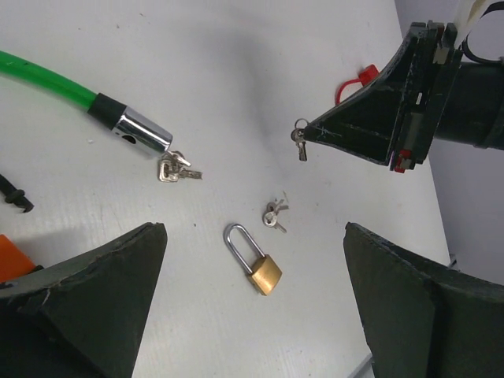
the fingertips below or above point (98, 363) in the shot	above
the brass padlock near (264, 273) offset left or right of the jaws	right: 1.1 centimetres
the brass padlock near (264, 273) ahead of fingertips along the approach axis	4.5 centimetres
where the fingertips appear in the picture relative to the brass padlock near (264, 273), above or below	above
